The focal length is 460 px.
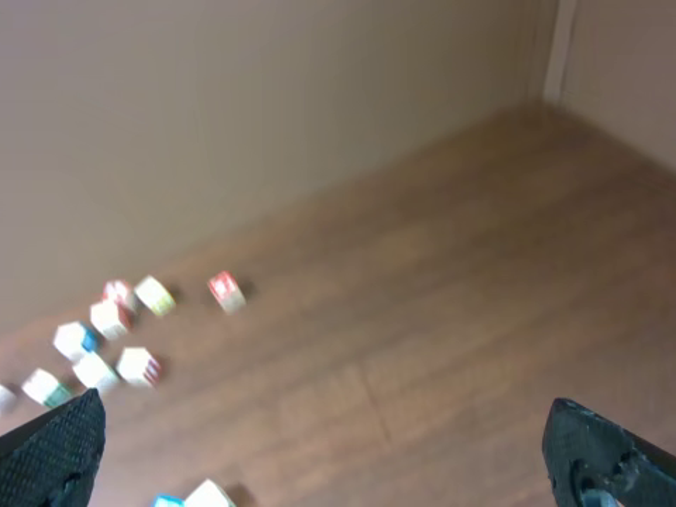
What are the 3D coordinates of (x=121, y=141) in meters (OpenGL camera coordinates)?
(-0.257, 0.133, -0.532)

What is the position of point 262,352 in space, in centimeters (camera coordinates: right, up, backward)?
(-8.9, -11.7, -53.5)

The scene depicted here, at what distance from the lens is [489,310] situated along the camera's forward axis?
51.8cm

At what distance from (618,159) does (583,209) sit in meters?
0.114

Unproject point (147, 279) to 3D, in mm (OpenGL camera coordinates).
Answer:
(-279, -38, -657)

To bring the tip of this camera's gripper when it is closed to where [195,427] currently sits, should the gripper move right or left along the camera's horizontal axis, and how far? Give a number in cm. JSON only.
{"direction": "left", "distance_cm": 15.1}

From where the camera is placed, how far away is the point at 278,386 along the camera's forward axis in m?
0.502

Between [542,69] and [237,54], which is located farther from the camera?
[542,69]

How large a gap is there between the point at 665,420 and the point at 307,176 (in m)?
0.503

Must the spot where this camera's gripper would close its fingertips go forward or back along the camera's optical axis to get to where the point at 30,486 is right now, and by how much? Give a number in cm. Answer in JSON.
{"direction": "back", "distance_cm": 2.4}

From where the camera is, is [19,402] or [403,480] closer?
[403,480]

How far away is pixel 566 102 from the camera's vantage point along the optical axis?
732 mm

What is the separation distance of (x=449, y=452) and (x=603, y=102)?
54.8 cm

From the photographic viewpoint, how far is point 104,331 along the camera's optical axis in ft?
1.913

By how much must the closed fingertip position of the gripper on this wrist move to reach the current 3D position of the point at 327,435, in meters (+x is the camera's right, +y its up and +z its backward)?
(-0.008, -0.148, -0.361)

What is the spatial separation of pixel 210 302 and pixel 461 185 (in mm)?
388

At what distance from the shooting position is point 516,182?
0.644 m

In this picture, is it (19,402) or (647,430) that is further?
(19,402)

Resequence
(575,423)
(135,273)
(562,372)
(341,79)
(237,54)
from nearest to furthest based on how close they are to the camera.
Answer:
(575,423) → (562,372) → (237,54) → (341,79) → (135,273)

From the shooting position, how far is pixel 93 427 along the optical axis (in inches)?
3.57

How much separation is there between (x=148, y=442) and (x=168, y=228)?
0.938 feet

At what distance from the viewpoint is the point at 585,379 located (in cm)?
44.7

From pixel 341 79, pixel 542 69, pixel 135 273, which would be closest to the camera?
pixel 341 79

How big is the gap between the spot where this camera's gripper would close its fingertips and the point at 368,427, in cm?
38.6

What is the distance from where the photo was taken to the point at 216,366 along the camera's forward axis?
0.534 metres

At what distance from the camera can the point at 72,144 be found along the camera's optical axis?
1.678 feet

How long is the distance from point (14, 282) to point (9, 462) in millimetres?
651
